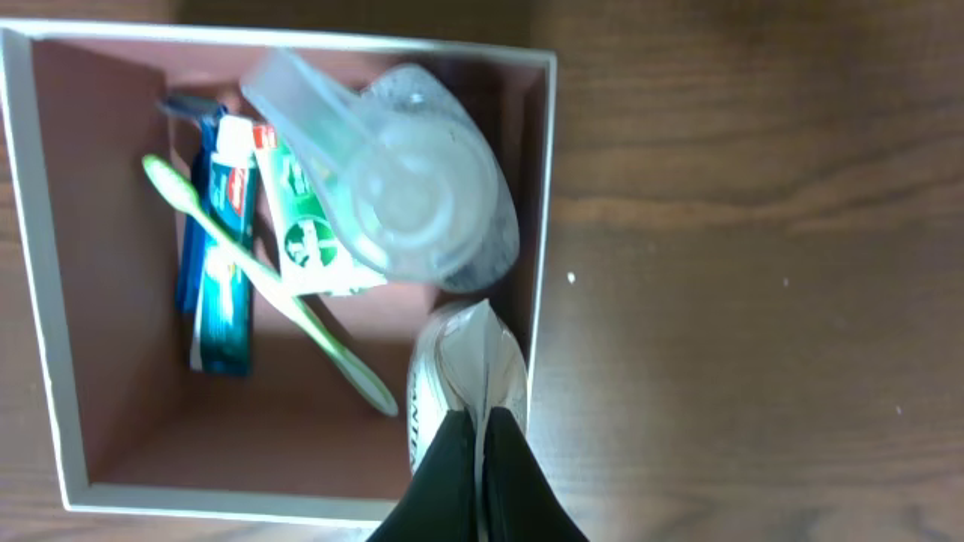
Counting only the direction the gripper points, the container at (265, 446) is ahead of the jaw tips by 11.9 centimetres.
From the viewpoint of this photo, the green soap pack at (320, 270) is 24.6 centimetres away.
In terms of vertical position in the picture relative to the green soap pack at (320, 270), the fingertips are further down.
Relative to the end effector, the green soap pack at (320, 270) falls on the left.
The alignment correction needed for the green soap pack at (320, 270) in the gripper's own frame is 8.0 centimetres to the left and 3.2 centimetres down.
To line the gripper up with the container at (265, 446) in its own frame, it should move 11.1 centimetres to the left and 11.8 centimetres down.
